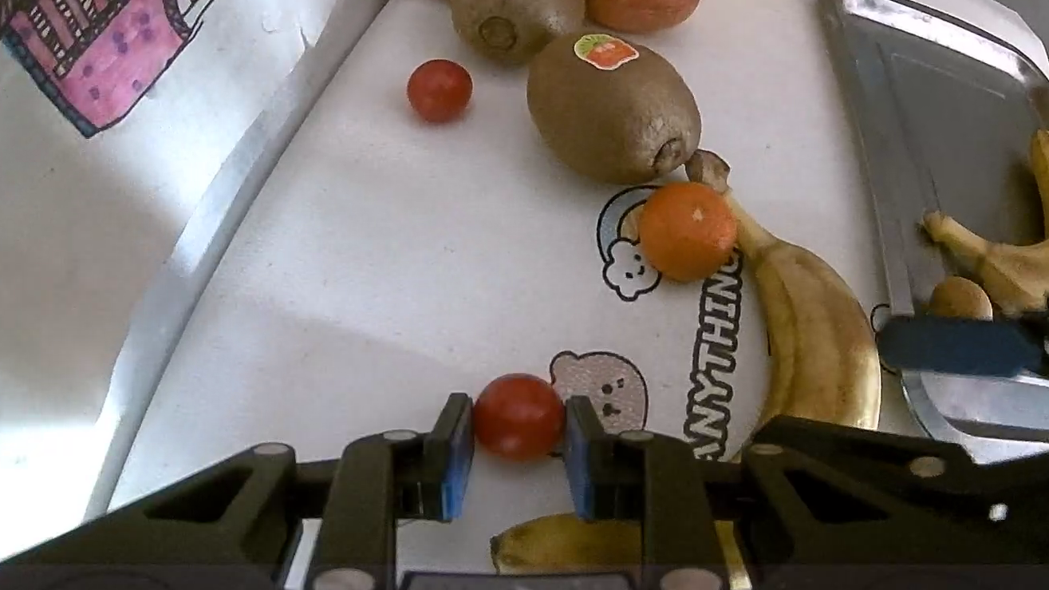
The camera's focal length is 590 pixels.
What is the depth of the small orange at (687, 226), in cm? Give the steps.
Actual size ≈ 3.4 cm
Endpoints: (687, 182), (687, 281)
Size in pixels = 281 − 182 = 99 px
Distance from the camera = focal length × actual size ÷ size in pixels = 590 × 3.4 ÷ 99 = 20.3 cm
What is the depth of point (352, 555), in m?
0.07
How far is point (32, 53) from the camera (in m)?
0.09
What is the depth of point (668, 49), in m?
0.27
